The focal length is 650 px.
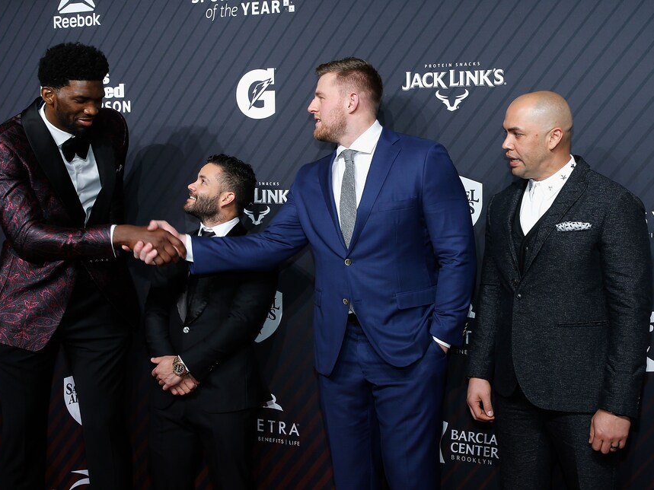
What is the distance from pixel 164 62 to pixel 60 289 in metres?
1.20

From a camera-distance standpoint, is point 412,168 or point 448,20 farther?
point 448,20

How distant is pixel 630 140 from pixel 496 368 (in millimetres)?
1052

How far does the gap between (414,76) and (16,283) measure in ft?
5.95

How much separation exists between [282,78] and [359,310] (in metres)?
1.21

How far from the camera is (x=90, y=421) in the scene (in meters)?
2.63

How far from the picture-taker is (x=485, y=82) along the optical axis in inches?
105

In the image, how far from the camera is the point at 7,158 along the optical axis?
241cm

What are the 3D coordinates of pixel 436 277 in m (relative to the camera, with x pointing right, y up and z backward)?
(0.40, -0.12, -2.37)

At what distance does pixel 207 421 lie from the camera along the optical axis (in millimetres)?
2437

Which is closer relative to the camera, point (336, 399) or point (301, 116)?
point (336, 399)

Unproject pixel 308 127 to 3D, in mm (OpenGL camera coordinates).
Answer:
(-82, 527, -2925)

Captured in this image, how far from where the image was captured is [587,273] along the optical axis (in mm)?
2073

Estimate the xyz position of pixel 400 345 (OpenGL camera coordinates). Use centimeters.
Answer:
(25, -35, -227)

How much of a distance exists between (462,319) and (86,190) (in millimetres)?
1543

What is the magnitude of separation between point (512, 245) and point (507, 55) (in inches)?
35.0

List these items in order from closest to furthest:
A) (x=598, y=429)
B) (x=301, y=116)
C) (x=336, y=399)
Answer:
(x=598, y=429) < (x=336, y=399) < (x=301, y=116)

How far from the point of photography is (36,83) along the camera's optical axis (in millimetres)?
3220

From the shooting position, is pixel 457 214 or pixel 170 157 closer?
pixel 457 214

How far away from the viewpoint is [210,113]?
3042 mm

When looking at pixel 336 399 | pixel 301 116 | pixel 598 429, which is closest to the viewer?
pixel 598 429

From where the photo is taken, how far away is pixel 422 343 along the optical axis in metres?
2.27

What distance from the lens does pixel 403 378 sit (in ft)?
7.54
